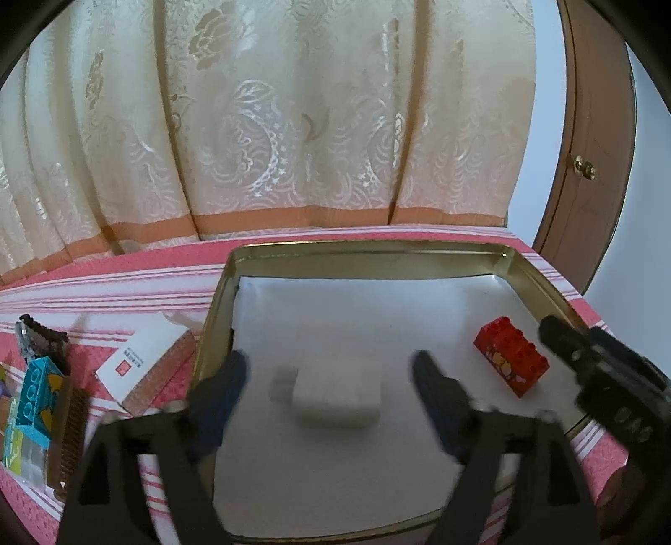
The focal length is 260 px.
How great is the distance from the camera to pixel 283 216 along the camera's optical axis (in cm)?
32.7

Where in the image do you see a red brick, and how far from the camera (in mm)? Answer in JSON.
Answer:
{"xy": [512, 361], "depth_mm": 147}

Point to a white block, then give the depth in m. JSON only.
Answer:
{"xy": [336, 400], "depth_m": 0.135}

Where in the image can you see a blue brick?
(38,390)

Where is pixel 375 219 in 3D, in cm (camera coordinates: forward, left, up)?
(35.3, -6.7, 9.7)

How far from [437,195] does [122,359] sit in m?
0.417

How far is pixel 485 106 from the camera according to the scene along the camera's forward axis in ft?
0.796

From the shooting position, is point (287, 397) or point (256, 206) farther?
point (256, 206)

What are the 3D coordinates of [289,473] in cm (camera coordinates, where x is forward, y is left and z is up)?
(11.4, 2.1, -10.3)

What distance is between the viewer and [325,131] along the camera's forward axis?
27.0 centimetres

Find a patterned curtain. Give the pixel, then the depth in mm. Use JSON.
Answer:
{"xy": [294, 126], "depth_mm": 246}

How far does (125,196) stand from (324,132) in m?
0.275

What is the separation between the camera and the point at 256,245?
0.204 meters

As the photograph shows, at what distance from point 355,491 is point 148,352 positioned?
159 mm

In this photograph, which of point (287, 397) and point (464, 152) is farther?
point (464, 152)

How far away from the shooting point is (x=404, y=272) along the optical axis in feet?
0.821

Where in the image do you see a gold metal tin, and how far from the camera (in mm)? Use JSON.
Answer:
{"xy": [218, 302], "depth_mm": 158}

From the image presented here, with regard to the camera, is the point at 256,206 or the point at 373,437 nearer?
the point at 373,437

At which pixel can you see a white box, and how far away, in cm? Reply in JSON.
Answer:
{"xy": [143, 361], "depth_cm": 13.6}

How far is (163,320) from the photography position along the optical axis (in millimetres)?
165

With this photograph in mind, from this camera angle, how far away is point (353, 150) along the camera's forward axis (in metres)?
0.285

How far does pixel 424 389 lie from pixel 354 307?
0.431 ft

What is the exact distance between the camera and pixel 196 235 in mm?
310
